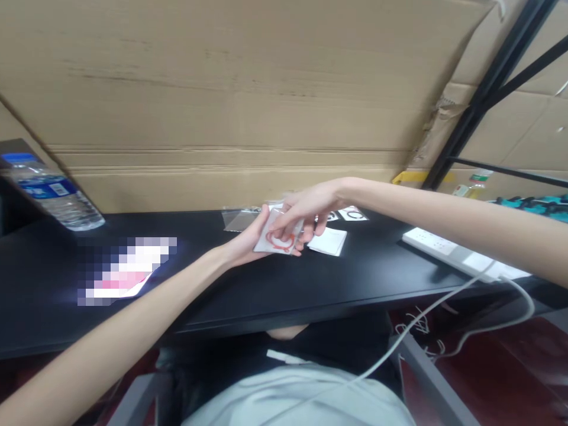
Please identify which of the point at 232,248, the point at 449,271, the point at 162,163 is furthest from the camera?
the point at 162,163

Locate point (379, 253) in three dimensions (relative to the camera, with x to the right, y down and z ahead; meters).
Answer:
(0.219, 0.121, 0.395)

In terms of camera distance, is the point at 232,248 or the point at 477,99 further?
the point at 477,99

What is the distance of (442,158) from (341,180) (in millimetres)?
523

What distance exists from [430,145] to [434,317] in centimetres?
107.0

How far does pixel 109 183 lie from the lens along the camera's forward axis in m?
0.54

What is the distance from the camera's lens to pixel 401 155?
0.52 meters

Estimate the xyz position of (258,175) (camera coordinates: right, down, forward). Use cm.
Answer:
(-7.2, -15.1, 55.5)

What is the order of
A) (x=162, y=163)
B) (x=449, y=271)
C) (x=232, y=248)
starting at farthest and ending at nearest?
1. (x=162, y=163)
2. (x=449, y=271)
3. (x=232, y=248)

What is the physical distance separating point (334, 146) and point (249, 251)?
0.44 m

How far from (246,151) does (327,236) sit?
1.222 feet

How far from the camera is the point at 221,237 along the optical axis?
463mm

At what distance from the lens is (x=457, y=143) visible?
45.5cm

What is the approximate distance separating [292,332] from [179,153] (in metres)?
0.68

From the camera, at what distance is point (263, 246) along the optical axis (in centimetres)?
33.0

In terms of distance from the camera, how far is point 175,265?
40.0 cm

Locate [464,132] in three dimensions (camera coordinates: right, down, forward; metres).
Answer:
(0.497, -0.293, 0.430)

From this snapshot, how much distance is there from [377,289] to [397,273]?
0.221ft

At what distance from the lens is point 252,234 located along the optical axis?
0.984 ft

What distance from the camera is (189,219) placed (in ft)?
1.79

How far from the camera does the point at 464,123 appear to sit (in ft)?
1.37

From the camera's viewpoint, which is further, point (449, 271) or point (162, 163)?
point (162, 163)
